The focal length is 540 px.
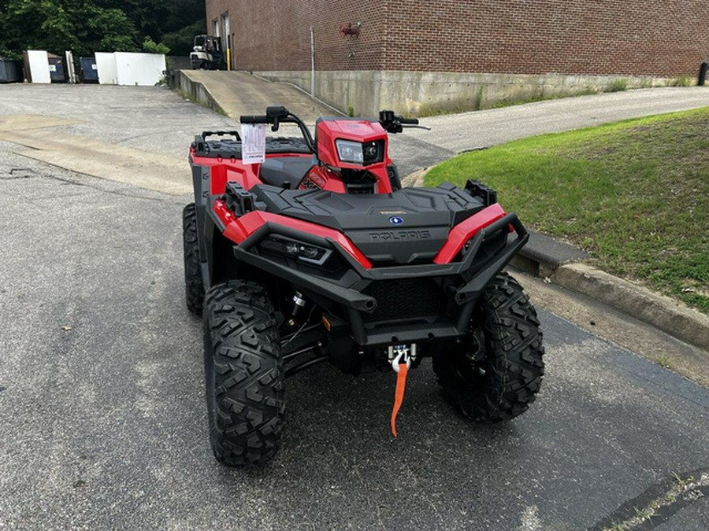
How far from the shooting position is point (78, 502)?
2.12 meters

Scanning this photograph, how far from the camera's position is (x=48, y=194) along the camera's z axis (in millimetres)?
7160

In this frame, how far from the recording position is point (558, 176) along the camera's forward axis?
624cm

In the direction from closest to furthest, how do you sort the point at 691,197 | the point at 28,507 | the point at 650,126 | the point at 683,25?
the point at 28,507
the point at 691,197
the point at 650,126
the point at 683,25

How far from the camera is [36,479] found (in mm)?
2229

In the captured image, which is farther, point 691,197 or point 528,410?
point 691,197

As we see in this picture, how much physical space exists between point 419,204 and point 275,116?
1030mm

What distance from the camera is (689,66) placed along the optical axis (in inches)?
692

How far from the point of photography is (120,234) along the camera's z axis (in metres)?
5.58

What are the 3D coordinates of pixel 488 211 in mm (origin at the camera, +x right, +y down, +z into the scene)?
(616, -249, 2465)

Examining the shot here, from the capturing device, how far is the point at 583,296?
4.33m

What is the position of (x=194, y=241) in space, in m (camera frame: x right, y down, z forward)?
(-1.10, -0.16, 3.69)

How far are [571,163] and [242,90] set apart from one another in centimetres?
1311

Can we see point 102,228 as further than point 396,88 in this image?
No

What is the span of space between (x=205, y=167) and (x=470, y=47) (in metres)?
12.5

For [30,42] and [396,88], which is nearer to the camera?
[396,88]

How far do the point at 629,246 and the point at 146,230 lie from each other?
4.74 metres

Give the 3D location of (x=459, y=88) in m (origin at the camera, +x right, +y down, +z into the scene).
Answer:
(2.80, -4.72, 14.32)

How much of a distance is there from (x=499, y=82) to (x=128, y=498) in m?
14.8

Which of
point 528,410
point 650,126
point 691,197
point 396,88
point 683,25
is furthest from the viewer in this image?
point 683,25

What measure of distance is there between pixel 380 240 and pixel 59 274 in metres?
3.45

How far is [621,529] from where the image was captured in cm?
211

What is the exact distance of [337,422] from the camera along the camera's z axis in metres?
2.68
